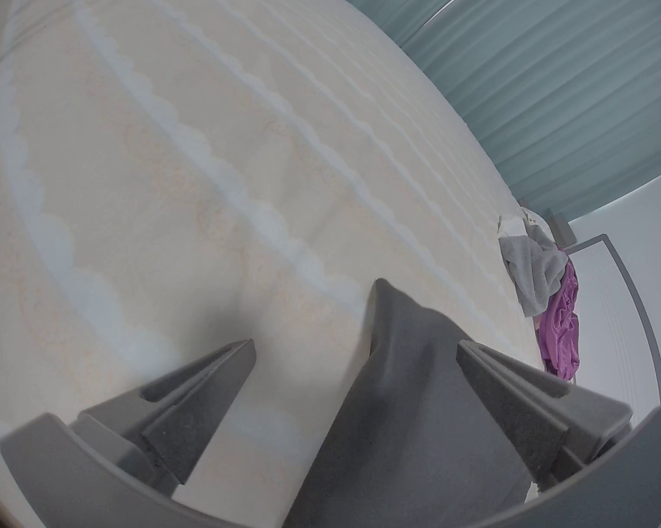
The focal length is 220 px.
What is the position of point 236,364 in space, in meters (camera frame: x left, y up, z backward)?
(0.036, -0.038, -0.078)

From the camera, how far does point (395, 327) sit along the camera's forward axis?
12.0 centimetres

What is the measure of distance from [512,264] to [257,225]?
0.409m

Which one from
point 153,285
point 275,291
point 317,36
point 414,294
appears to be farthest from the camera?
point 317,36

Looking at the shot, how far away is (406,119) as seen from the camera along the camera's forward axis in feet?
0.910

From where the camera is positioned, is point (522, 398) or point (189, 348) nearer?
point (522, 398)

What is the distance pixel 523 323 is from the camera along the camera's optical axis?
0.977 ft

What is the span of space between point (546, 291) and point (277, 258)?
453 mm

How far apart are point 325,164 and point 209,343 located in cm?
12.6

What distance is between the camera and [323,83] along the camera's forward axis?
18.2 cm

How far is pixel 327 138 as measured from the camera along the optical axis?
0.509 feet

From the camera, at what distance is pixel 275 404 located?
8.4 cm

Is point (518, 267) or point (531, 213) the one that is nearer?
point (518, 267)

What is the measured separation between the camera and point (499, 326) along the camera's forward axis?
0.753 ft

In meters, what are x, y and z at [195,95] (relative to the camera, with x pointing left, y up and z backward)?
(0.085, 0.097, -0.101)

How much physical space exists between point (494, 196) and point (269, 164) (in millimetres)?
618

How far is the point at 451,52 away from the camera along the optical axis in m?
0.809

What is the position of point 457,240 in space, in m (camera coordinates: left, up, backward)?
(-0.146, 0.026, -0.229)

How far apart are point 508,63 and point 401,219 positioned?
4.902ft

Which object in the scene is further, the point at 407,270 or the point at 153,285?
the point at 407,270

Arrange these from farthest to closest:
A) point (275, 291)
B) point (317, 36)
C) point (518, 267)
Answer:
point (518, 267)
point (317, 36)
point (275, 291)

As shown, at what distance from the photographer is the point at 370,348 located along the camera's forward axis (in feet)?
0.386

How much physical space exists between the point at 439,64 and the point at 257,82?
1.448 meters
